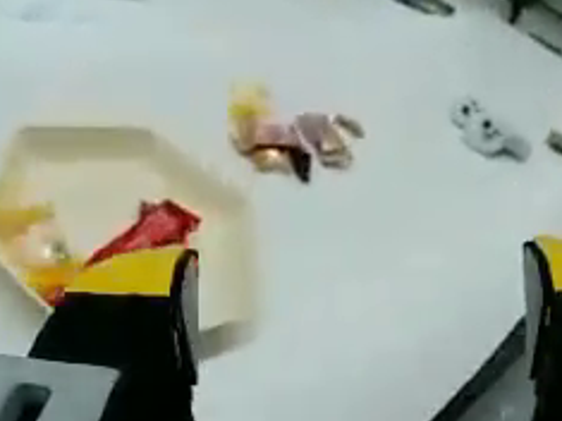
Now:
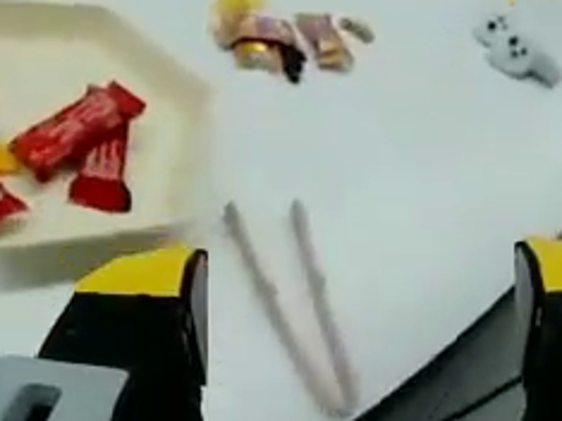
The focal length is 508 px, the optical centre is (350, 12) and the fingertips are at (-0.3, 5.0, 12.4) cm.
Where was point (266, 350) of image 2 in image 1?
[294, 419]
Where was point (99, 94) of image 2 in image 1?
[157, 212]
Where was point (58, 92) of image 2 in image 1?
[117, 210]
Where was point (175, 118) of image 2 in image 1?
[219, 228]
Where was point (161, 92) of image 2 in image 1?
[203, 205]
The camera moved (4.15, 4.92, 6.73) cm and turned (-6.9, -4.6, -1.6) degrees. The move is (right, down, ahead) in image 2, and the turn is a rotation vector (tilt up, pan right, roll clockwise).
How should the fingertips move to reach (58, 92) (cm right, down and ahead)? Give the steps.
In image 1: (117, 210)
Lens distortion: noticeable, but triangulation still works here
With the camera's turn undone = (117, 210) rotated by (6.9, 4.6, 1.6) degrees = (168, 132)
Parallax in x = 168 - 58 = 110 px
Pixels from centre = 168 - 350 = -182 px
Depth = (focal length · move right - pixels from centre · move ahead) / parallax = (508 · 4.15 - (-182) · 6.73) / 110 = (2108.2 - (-1224.86)) / 110 = 3333.06 / 110 = 30.3 cm
Right of the camera ≈ -19.9 cm
Down from the camera ≈ 5.5 cm
Offset = (right, down, depth) - fingertips = (-19.9, 5.5, 30.3) - (-0.3, 5.0, 12.4) = (-19.6, 0.5, 17.9) cm
Between the fingers? no
